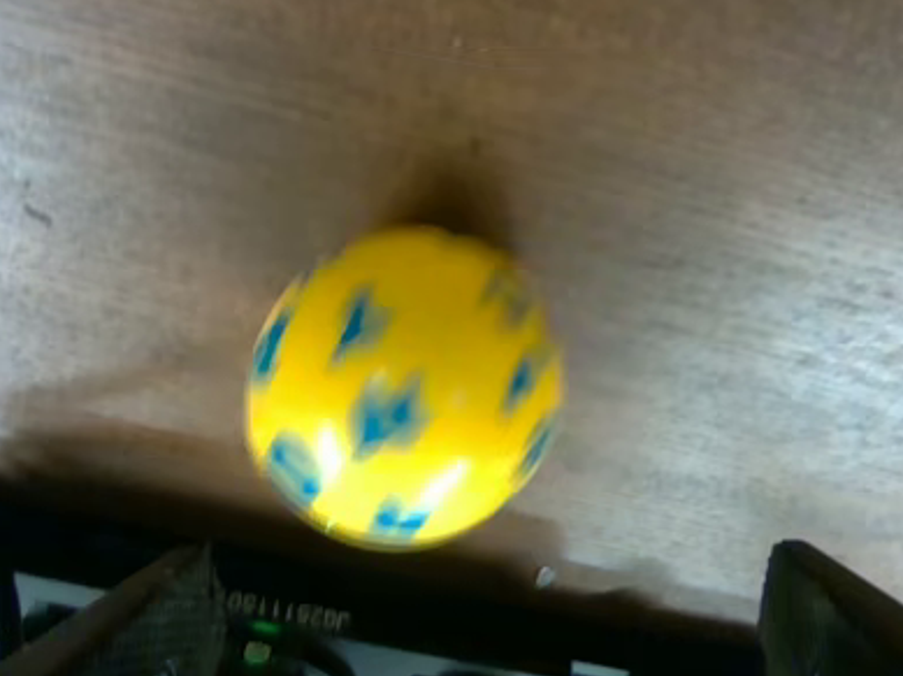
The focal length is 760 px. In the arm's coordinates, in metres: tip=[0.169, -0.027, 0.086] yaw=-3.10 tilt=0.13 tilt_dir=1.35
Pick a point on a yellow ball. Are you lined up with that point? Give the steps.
Yellow ball: at (405, 386)
Spot straight below the gripper: (502, 341)
Offset right in the picture ≈ -0.017 m
Offset up in the picture ≈ -0.003 m
Picture right, in the arm's axes = (cos(yaw), sin(yaw)) = (cos(-3.10), sin(-3.10)) = (-0.999, -0.042)
Picture up, in the arm's axes = (-sin(yaw), cos(yaw)) = (0.042, -0.999)
Move = offset right × picture right + offset up × picture up = -0.017 × (-0.999, -0.042) + (-0.003) × (0.042, -0.999) = (0.017, 0.004) m
New position = tip + move = (0.169, -0.027) + (0.017, 0.004) = (0.186, -0.023) m
Distance to move = √(0.017² + 0.004²) = 0.017 m
Lined up (within 0.02 m)? 0.017 < 0.02, so yes
